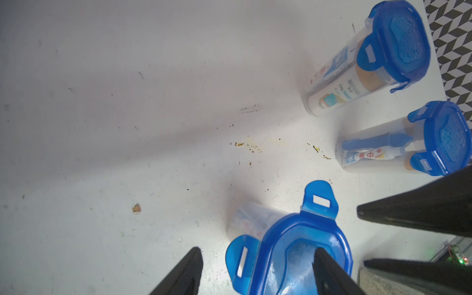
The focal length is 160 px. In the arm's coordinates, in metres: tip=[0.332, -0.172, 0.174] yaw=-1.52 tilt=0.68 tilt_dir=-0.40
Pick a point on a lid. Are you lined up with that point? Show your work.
Lid: at (395, 48)
Going straight down, the gripper lands at: (214, 209)
Error right in the image ≈ 0.165 m
Error up in the image ≈ 0.169 m
Image right, in the arm's axes = (cos(yaw), sin(yaw)) = (cos(-1.52), sin(-1.52)) = (0.051, -0.999)
Image up, in the arm's axes = (-sin(yaw), cos(yaw)) = (0.999, 0.051)
Move = error right × image right + error up × image up = 0.165 × (0.051, -0.999) + 0.169 × (0.999, 0.051) = (0.177, -0.156) m
Goal = tip + move = (0.332, -0.172) + (0.177, -0.156) = (0.509, -0.328) m
Distance to move = √(0.177² + (-0.156)²) = 0.236 m
Lined up (within 0.02 m)? 0.236 ≥ 0.02, so no
